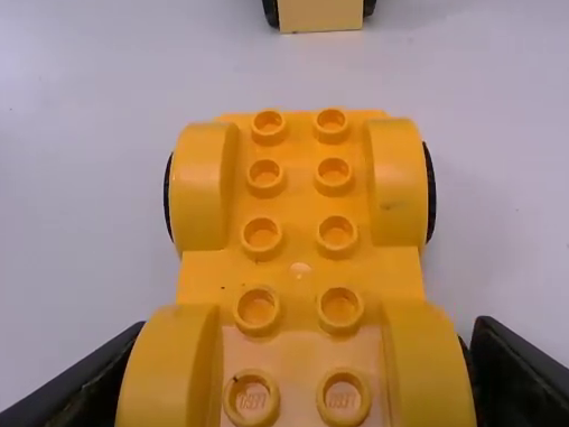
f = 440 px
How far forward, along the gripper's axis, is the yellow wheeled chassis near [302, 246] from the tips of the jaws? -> approximately 1cm
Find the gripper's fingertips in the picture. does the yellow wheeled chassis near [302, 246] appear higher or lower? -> higher
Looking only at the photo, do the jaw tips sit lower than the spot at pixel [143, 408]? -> no
